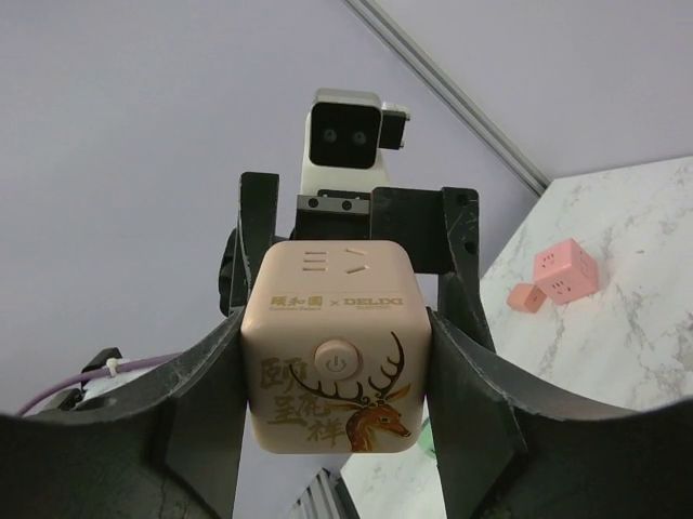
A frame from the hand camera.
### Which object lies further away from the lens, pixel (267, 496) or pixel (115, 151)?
pixel (267, 496)

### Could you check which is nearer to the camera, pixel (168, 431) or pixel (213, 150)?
pixel (168, 431)

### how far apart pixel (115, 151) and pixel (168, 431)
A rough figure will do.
29 inches

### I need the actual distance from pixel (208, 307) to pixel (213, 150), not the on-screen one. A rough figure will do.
11 inches

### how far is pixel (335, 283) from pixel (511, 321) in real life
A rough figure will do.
24 inches

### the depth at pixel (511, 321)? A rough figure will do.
26 inches

